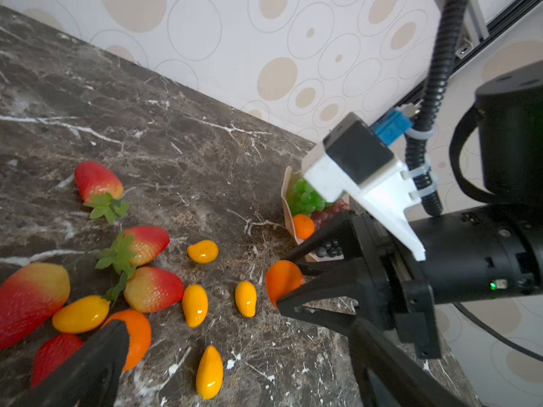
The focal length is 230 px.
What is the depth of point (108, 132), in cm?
31.7
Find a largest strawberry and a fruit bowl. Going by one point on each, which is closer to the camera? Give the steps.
Largest strawberry: at (31, 295), depth ≈ 16.7 cm
Fruit bowl: at (291, 175), depth ≈ 43.3 cm
Depths: 16.7 < 43.3
Closer: largest strawberry
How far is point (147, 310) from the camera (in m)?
0.212
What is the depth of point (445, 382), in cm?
45.7
